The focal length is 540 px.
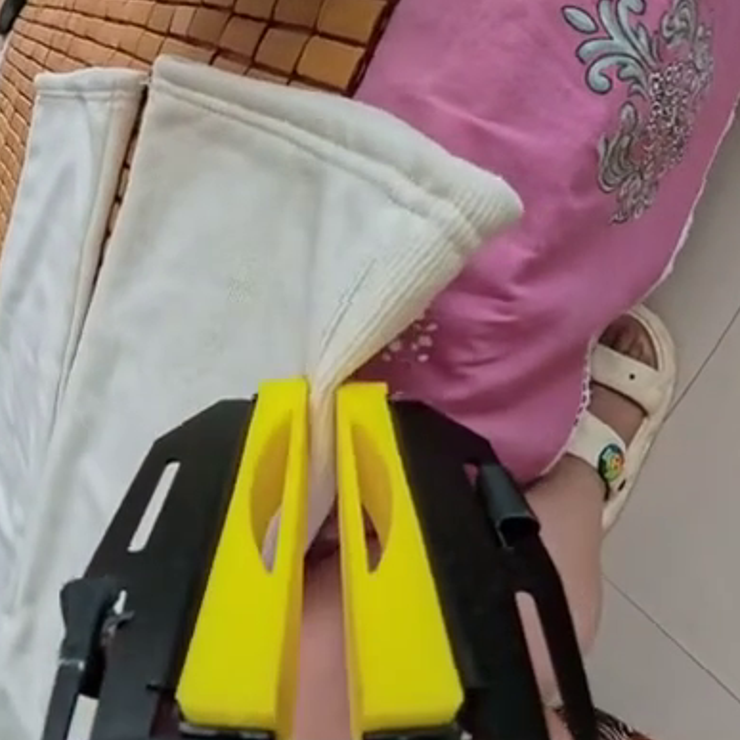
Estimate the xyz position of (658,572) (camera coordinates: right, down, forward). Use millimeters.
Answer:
(364, 248, 590)

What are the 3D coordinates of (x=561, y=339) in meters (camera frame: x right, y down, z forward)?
(0.098, -0.016, 0.266)

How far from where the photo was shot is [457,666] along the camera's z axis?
0.205ft

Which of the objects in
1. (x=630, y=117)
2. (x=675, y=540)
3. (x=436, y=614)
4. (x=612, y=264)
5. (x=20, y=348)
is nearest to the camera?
(x=436, y=614)

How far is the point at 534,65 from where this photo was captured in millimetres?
184

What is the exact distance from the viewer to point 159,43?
1.070ft

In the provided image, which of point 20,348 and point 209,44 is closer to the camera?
point 209,44

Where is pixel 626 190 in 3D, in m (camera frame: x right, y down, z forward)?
(0.128, -0.089, 0.243)

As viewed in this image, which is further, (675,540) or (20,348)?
(675,540)

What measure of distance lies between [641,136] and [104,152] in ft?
1.123

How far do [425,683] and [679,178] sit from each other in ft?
1.084

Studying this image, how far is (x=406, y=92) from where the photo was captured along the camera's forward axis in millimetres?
203

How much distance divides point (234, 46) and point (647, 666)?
782mm

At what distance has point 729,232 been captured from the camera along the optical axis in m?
0.548

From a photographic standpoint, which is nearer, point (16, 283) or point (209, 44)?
point (209, 44)

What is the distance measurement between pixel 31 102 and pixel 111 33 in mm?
236

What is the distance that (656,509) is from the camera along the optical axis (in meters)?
0.598

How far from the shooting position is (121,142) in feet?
1.095

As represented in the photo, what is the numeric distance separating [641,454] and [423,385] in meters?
0.473

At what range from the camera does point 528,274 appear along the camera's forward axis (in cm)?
22.0

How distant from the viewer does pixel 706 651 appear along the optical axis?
540mm

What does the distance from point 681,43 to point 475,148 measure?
122mm

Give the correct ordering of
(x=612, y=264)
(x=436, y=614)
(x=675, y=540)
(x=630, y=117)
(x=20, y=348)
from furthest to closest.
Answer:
(x=675, y=540) → (x=20, y=348) → (x=612, y=264) → (x=630, y=117) → (x=436, y=614)
